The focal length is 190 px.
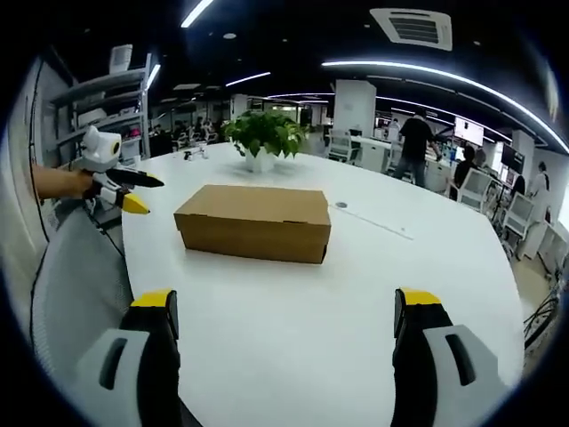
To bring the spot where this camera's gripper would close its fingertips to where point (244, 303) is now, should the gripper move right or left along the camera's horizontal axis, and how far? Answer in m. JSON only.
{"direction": "left", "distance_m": 0.073}

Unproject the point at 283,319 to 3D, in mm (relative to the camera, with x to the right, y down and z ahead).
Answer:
(-3, 158, 239)

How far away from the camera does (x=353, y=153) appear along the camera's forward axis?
10.541 feet

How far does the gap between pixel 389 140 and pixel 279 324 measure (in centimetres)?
560.1

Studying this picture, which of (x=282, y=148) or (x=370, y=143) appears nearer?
(x=282, y=148)

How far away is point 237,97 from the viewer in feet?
18.52

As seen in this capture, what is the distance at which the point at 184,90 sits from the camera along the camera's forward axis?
4.93 meters

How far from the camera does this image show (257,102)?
19.030 ft

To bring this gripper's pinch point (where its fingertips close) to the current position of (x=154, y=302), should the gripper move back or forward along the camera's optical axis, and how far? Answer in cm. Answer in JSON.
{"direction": "back", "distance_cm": 5.3}

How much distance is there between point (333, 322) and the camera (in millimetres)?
232

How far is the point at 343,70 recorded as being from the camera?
13.023 feet

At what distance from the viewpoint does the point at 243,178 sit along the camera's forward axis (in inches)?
31.15

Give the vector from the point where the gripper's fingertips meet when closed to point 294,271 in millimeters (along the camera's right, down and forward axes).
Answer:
(6, 57, 202)

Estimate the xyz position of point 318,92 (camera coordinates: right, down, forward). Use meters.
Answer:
(1.110, -3.868, 5.233)

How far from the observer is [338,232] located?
446 mm

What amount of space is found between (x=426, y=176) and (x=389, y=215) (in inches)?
99.39

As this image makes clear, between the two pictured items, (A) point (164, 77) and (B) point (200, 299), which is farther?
(A) point (164, 77)

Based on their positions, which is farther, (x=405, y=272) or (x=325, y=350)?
(x=405, y=272)

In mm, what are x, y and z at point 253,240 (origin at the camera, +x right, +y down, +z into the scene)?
(-57, 55, 334)

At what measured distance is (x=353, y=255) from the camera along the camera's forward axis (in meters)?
0.37

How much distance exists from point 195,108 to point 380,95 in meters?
6.31

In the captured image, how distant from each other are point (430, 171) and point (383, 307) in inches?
112.71

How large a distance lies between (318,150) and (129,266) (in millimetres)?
4992

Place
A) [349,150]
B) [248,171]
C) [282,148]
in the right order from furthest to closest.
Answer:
[349,150]
[248,171]
[282,148]

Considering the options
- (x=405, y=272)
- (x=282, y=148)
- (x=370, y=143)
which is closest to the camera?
(x=405, y=272)

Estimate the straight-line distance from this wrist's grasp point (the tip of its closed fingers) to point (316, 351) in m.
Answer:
0.15

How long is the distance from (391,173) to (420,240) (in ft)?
9.28
